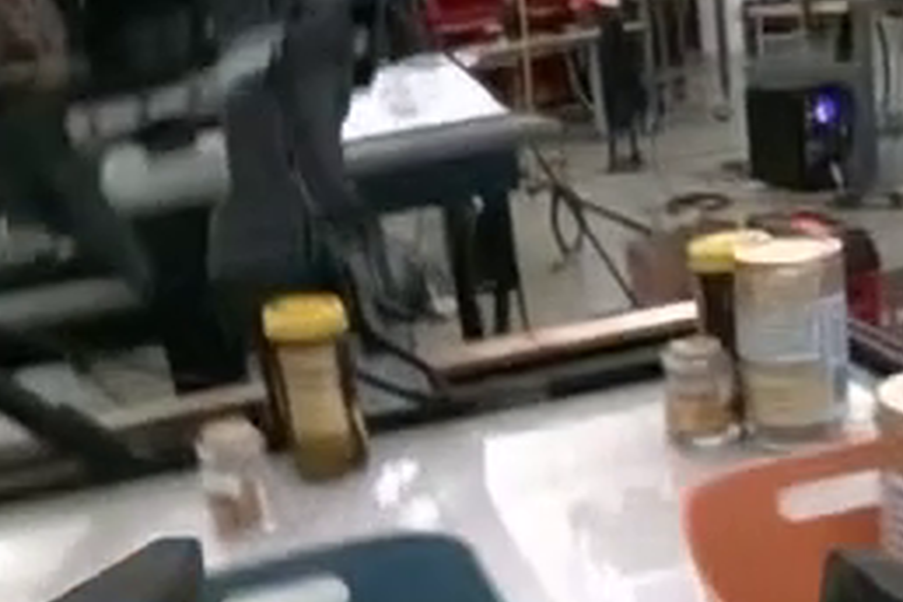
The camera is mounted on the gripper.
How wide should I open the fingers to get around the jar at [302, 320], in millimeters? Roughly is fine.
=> 55 mm.
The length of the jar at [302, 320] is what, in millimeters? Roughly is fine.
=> 118 mm.
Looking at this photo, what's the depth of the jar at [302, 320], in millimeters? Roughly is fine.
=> 704 mm.
